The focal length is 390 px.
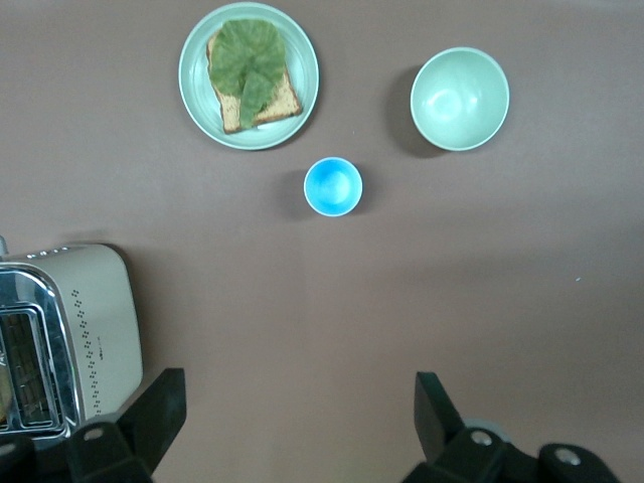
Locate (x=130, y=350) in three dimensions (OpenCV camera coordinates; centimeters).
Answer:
(-29.1, 15.7, 57.9)

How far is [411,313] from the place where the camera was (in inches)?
24.64

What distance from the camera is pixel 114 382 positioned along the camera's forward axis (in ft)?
1.745

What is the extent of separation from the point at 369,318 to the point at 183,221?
1.081 feet

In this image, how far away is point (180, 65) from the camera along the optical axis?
1.796 ft

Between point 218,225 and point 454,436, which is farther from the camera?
point 218,225

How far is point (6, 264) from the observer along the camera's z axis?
1.438ft

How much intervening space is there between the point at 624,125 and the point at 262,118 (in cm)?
54.4

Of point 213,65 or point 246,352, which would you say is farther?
point 246,352

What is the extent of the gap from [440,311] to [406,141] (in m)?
0.273

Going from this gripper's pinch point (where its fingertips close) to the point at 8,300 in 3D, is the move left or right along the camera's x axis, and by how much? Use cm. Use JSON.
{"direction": "left", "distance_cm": 34.6}

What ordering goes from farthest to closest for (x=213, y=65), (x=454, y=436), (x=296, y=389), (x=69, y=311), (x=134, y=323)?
(x=296, y=389) > (x=134, y=323) > (x=213, y=65) > (x=69, y=311) > (x=454, y=436)

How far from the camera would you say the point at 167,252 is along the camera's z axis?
0.609 m

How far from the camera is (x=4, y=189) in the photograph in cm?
59.1

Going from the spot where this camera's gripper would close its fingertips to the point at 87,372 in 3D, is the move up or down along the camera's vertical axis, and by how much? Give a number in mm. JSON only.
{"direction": "down", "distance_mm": 93}

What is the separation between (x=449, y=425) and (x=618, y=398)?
733 millimetres

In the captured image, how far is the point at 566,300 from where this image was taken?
0.625m

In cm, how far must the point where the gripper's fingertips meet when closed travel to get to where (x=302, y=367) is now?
49.4

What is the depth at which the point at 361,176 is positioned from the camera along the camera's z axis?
1.951 ft

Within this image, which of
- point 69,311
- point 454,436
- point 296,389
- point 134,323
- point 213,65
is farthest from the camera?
point 296,389

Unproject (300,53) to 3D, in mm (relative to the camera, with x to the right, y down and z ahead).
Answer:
(-36, -276, 558)

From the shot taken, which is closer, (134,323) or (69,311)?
(69,311)

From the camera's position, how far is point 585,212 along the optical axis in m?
0.604

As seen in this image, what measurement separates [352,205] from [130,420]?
43.1 cm

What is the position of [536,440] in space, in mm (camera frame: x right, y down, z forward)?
(362, 332, 660)

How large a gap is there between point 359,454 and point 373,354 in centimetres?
18.1

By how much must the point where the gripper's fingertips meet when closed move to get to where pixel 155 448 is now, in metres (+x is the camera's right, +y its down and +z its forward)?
(-0.045, 0.004, -0.038)
